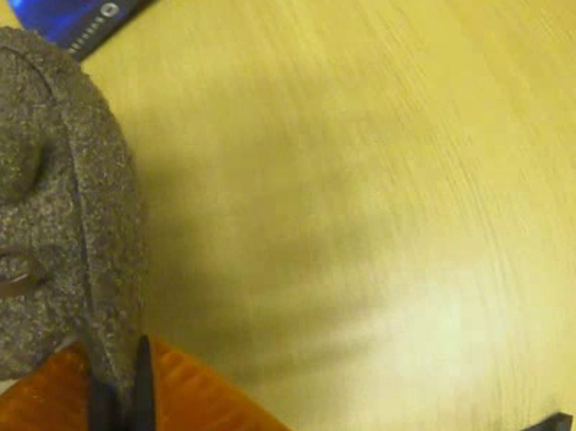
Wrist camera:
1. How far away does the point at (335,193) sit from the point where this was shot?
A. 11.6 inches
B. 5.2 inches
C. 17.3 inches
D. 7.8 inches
A. 11.6 inches
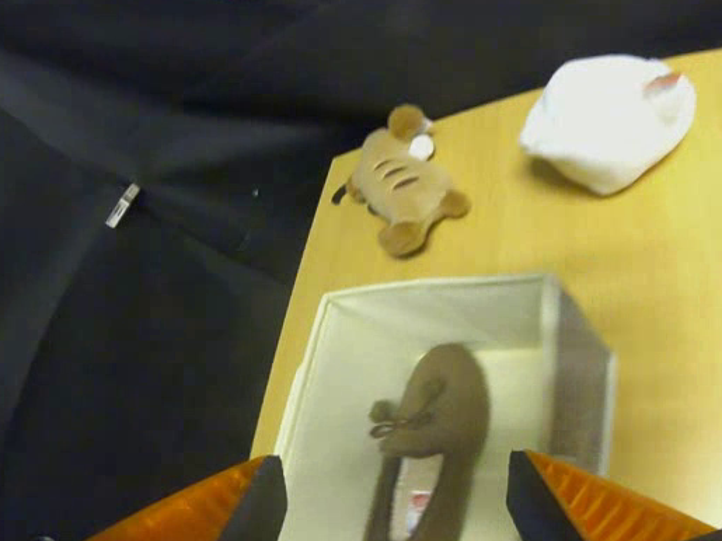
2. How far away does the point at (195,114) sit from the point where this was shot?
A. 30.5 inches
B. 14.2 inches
A. 30.5 inches
